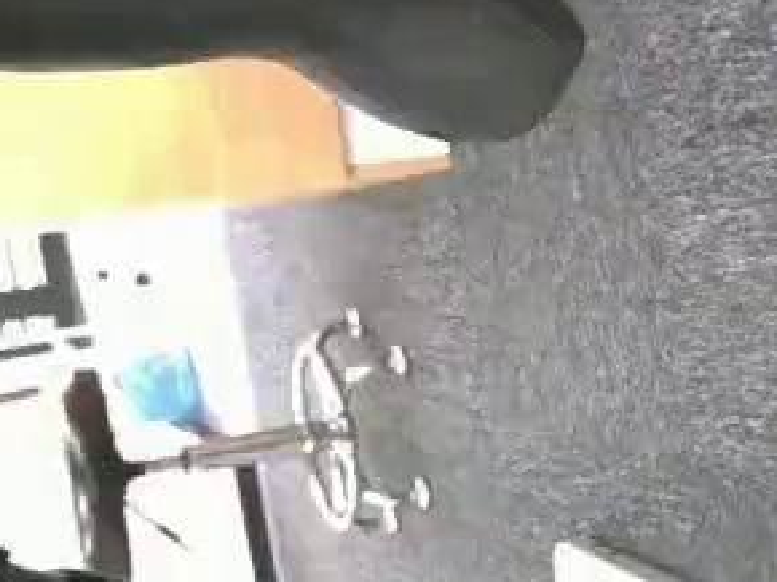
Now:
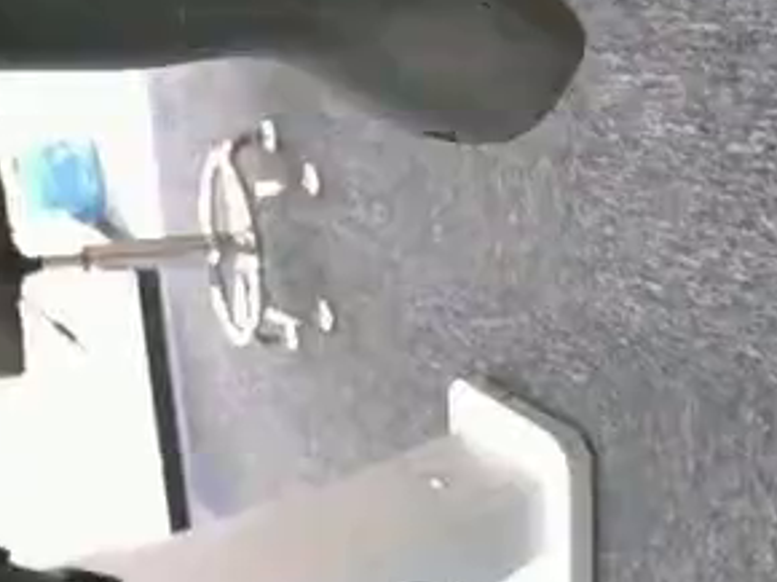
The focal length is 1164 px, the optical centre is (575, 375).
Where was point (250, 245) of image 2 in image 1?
[343, 431]
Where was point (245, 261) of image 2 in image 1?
[339, 447]
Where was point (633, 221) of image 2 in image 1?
[724, 359]
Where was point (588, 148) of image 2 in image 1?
[671, 294]
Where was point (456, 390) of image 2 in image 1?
[560, 553]
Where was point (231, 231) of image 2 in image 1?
[324, 419]
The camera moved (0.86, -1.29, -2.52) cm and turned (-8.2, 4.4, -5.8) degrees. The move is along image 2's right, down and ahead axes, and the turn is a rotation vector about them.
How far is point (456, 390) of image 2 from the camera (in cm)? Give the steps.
In image 1: (560, 553)
Lens distortion: small
With the camera's turn undone = (560, 553) rotated by (8.2, -4.4, 5.8) degrees = (462, 379)
Shift in y = 379 - 390 = -11 px
Pixels from centre = 379 - 375 = 4 px
Depth = (focal length * move down - pixels from centre * move ahead) / shift = (1164 * (-1.29) - 4 * (-2.52)) / (-11) = (-1501.56 - (-10.08)) / (-11) = -1491.48 / (-11) = 135.6 cm
